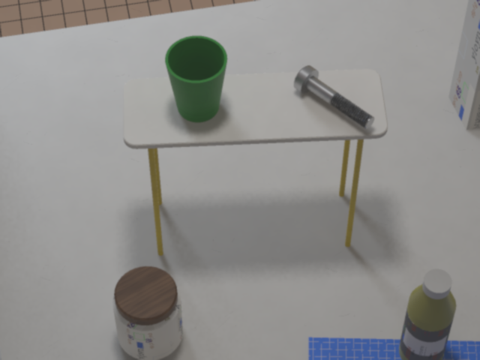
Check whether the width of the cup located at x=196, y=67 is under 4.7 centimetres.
No.

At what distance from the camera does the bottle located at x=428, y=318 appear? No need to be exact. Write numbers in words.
One hundred forty centimetres.

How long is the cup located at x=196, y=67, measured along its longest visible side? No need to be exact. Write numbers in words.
Nine centimetres.

